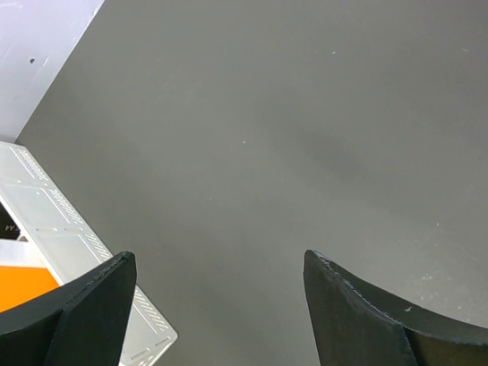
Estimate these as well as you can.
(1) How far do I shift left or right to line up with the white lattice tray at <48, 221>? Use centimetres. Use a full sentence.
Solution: In the left-right direction, the white lattice tray at <48, 221> is displaced from the claw by 18.1 cm to the left.
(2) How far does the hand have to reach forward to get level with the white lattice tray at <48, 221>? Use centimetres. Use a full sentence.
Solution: Only counting the approach direction, the white lattice tray at <48, 221> is forward of the fingertip plane by 15.2 cm.
